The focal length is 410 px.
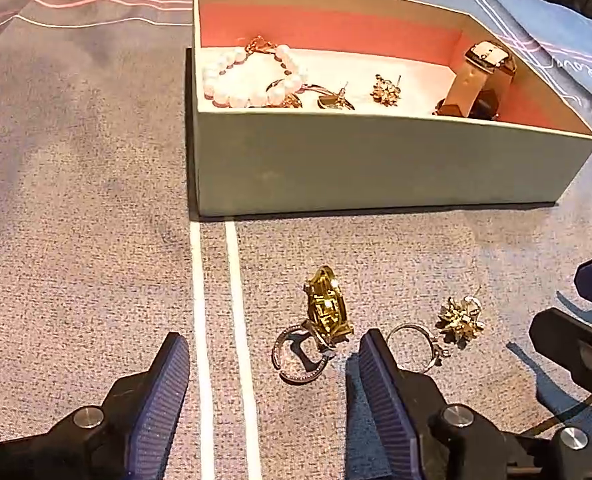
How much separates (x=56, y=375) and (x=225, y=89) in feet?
0.554

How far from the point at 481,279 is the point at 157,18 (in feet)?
0.889

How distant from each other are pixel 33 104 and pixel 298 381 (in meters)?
0.195

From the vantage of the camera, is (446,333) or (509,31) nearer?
(446,333)

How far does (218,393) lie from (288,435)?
25 mm

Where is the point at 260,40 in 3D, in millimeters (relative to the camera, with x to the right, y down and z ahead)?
(-22, -131, 244)

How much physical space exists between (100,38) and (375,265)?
0.227 metres

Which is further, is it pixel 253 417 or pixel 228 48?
pixel 228 48

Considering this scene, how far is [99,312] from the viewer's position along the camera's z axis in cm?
12.5

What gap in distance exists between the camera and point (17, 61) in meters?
0.199

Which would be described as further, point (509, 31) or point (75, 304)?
point (509, 31)

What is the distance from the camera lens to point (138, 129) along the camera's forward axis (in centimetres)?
18.0

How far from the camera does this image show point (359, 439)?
114mm

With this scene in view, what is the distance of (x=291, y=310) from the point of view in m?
0.140

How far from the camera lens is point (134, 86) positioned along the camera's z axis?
201 millimetres

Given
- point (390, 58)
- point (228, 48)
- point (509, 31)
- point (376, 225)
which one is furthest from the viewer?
point (509, 31)

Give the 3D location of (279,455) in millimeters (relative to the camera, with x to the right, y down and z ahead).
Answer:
(-4, 63, 107)

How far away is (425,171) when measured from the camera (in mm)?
160

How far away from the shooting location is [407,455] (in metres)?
0.071

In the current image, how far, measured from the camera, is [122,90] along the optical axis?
0.645ft

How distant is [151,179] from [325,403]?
0.368 feet

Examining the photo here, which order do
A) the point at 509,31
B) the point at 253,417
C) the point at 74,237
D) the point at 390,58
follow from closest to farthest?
the point at 253,417, the point at 74,237, the point at 390,58, the point at 509,31

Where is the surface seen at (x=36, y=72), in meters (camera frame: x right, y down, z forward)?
(-0.156, -0.102, 0.196)
